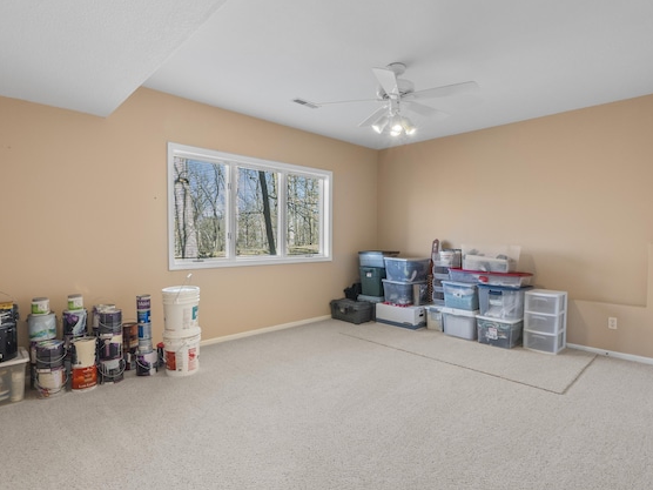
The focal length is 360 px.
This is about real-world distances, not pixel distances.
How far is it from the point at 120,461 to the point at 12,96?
292cm

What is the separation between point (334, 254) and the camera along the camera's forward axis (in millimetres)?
5390

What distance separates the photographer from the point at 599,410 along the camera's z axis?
99.3 inches

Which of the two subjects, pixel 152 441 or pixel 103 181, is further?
pixel 103 181

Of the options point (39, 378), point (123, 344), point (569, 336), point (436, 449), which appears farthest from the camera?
point (569, 336)

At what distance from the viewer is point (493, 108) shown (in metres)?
3.97

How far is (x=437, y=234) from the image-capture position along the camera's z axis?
526 centimetres

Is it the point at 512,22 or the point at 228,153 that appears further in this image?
the point at 228,153

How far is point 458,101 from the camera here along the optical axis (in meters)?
3.78

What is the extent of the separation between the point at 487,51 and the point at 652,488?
2.89 metres

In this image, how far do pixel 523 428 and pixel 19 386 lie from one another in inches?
141

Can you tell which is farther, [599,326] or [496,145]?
[496,145]

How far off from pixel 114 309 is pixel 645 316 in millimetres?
5010

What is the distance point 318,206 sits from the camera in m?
5.32

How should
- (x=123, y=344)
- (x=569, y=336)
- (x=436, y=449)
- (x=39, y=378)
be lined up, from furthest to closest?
(x=569, y=336)
(x=123, y=344)
(x=39, y=378)
(x=436, y=449)

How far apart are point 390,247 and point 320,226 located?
1.31m

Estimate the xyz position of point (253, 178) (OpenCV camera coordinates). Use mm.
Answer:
(-929, -850, 4548)

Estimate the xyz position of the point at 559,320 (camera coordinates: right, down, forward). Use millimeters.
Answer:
(2493, 803, 3789)

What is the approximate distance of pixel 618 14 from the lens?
7.35 feet

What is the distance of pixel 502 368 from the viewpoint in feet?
11.0

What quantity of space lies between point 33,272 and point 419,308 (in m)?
4.18

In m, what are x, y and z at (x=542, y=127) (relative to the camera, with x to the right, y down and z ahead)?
(2.56, -1.40, 4.22)

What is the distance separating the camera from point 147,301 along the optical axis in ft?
10.6
